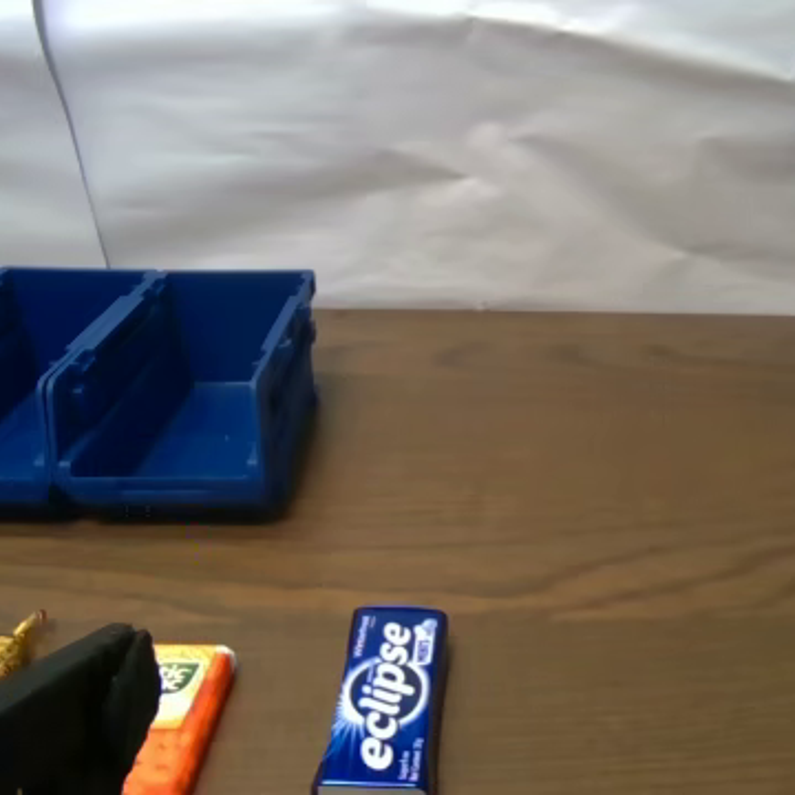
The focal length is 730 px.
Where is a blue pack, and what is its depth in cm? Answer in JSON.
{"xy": [383, 747], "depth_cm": 24.5}
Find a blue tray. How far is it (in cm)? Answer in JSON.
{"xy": [182, 394], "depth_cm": 47.0}
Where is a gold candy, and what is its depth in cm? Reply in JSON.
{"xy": [1, 654], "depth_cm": 28.5}
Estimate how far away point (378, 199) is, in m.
0.569
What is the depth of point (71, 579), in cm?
33.6
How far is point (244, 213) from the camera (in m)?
0.569
